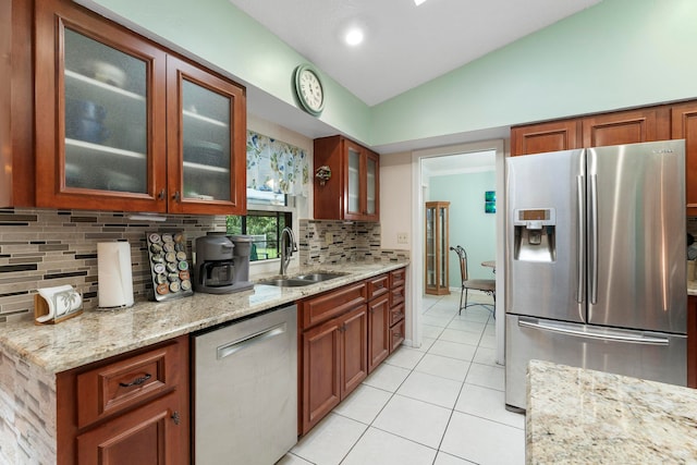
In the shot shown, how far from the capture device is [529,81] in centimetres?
236

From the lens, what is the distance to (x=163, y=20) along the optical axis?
1.39 metres

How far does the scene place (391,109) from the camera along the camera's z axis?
3.03 metres

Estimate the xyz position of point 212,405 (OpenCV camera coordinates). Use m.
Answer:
(-0.55, 0.70, 1.27)

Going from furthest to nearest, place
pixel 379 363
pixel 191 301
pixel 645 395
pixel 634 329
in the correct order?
pixel 379 363, pixel 634 329, pixel 191 301, pixel 645 395

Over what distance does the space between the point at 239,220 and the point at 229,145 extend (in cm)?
71

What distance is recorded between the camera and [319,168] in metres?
2.90

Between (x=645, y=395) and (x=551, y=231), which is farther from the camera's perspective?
(x=551, y=231)

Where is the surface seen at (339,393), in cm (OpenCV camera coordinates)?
(-6, 109, 212)

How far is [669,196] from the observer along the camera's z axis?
1.77 m

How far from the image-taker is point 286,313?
5.36 feet

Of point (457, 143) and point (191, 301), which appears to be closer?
point (191, 301)

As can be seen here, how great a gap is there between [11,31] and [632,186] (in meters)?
2.92

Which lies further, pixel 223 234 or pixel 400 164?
pixel 400 164

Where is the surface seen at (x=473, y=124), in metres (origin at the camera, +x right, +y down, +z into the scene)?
(1.04, -0.90, 2.60)

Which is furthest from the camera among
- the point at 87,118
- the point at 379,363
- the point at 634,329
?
the point at 379,363

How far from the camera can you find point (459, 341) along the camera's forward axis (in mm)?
3422

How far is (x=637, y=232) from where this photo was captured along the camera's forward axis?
1.83m

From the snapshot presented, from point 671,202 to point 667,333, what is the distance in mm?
750

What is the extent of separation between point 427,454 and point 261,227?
6.22 ft

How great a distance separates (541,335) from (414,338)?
1.44 m

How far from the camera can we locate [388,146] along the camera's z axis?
3170 millimetres

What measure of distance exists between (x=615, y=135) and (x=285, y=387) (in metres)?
2.65
